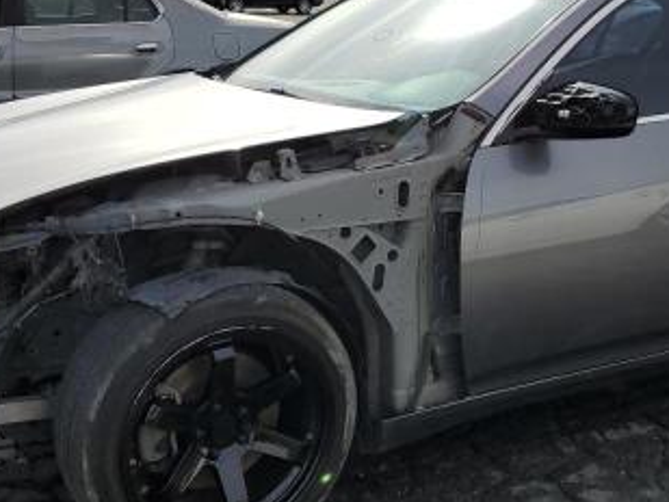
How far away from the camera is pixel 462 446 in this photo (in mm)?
3757

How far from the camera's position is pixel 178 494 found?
9.76 ft

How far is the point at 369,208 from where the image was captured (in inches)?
119

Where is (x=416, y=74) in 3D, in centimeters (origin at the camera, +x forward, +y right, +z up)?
(349, 26, 56)

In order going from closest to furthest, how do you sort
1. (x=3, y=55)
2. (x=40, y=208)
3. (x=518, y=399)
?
(x=40, y=208) < (x=518, y=399) < (x=3, y=55)

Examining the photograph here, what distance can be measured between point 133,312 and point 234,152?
49cm

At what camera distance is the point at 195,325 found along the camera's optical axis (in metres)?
2.82

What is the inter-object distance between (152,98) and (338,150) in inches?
36.7

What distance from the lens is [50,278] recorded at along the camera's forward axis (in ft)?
9.57

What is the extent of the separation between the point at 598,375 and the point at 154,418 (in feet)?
4.72

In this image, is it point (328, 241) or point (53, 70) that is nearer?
point (328, 241)

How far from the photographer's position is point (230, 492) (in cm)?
300

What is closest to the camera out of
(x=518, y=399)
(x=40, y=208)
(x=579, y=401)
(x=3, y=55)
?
(x=40, y=208)

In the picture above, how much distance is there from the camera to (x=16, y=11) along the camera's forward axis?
783 centimetres

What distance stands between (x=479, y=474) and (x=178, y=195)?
140cm

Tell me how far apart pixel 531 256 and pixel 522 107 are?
0.44 meters

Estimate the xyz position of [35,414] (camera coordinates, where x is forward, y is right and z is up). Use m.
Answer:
(2.96, -0.77, -0.42)

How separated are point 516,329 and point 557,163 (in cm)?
51

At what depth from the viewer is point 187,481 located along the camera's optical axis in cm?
296

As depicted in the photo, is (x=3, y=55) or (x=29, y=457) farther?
(x=3, y=55)

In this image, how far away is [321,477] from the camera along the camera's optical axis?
3108mm

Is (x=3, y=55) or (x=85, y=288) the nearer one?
(x=85, y=288)

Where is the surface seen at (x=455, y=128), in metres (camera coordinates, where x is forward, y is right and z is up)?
(3.16, 0.35, 0.35)
